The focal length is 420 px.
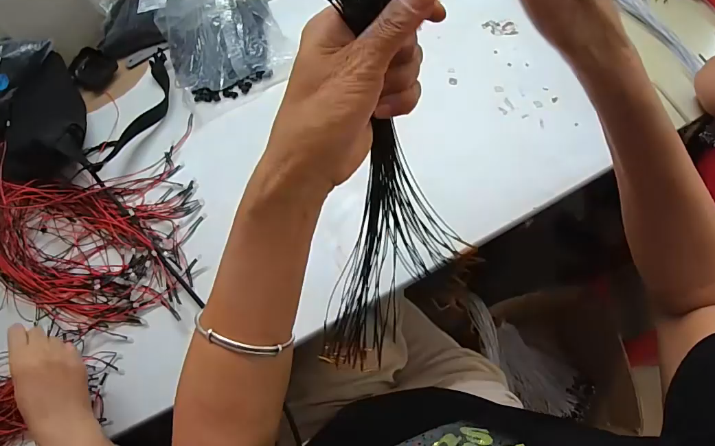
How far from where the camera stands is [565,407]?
3.001ft

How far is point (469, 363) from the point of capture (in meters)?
0.556

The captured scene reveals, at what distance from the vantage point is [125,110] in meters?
0.503

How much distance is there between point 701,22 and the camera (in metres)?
0.649

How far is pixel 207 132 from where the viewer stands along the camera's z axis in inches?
18.74

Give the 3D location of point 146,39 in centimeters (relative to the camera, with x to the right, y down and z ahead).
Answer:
(-32.2, -28.6, 54.3)

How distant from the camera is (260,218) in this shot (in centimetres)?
21.7

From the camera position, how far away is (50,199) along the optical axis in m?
0.414

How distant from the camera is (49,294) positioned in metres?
0.395

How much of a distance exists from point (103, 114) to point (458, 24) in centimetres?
50.3

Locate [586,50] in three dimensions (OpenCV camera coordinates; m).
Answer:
(0.105, -0.085, 0.167)

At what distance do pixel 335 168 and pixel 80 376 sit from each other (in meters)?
0.286

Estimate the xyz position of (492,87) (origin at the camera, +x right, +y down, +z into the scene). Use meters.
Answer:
(0.158, -0.165, 0.473)

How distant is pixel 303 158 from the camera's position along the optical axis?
0.680 ft
